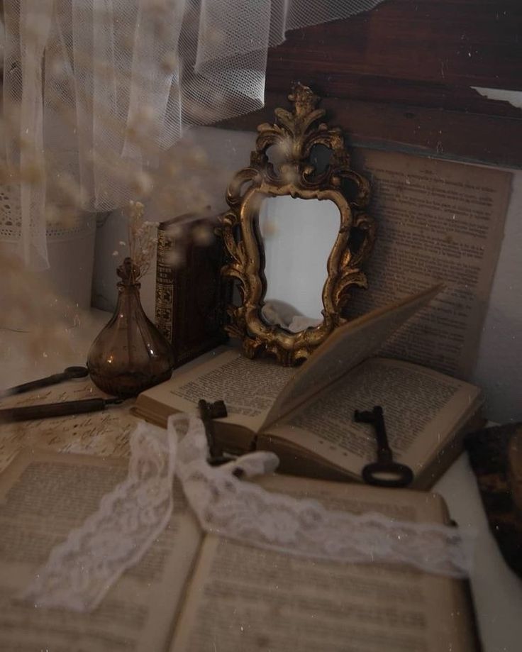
Operator: What's the camera's distance to the dark iron skeleton key at (384, 455) in cm? Round it. Use a full sentence.
Robot: The photo places the dark iron skeleton key at (384, 455) at a depth of 70 centimeters.
Operator: Tell me the distance from the viewpoint to the mirror glass at (296, 258). Answer in cm. Round it. Use a full sentence.
Robot: Along the camera's viewing axis, the mirror glass at (296, 258) is 83 centimeters out.
Operator: Tell me if the point at (450, 270) is nearer to the camera than 100 centimeters. Return a boolean.
Robot: True
Operator: What is the distance between the camera and the amber glass bottle at (128, 345) in cm? Round it. Use a full sentence.
Robot: From the lens, the amber glass bottle at (128, 345) is about 80 centimeters away.
Operator: How far is the lace ribbon at (224, 518) from me, looking through this camera in cm? Round it. Use a full sentence.
Robot: The camera sees the lace ribbon at (224, 518) at a depth of 65 centimeters.
Operator: Looking at this photo, what's the depth of the open book at (332, 403) in cm? Round it. Use a full sentence.
Robot: The distance between the lens and the open book at (332, 403) is 76 centimeters.
Operator: Which one is less deep in the scene, the point at (42, 529) or the book page at (434, 247)? Use a full sentence.
Robot: Of the point at (42, 529) and the book page at (434, 247), the lower depth value goes to the point at (42, 529).
